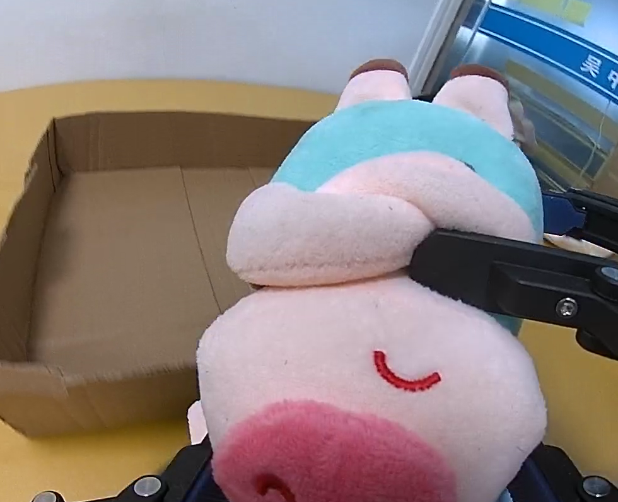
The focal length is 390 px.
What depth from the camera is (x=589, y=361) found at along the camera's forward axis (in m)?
0.396

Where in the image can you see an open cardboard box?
[21,243]

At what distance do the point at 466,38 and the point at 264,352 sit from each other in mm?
1231

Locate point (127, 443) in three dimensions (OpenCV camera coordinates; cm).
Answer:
(-12.5, 12.0, 21.3)

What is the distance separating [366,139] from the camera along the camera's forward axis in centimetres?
9.5

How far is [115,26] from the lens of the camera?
2.248 feet

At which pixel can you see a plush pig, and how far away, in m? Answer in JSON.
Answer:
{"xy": [368, 369], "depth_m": 0.065}

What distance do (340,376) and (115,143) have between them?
1.436 feet

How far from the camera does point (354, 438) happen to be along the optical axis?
5.9cm

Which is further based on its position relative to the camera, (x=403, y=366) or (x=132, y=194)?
(x=132, y=194)

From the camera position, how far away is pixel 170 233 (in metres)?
0.375

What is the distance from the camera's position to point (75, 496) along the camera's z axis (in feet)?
0.567

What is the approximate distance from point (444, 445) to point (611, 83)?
3.179 ft

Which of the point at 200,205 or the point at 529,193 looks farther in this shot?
the point at 200,205

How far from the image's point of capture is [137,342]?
26.9 centimetres

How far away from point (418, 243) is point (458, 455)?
0.041m

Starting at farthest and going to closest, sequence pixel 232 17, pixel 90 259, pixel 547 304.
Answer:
pixel 232 17, pixel 90 259, pixel 547 304

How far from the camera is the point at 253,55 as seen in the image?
0.874 m

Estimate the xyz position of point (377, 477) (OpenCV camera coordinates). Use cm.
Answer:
(1.1, 3.8, 5.7)
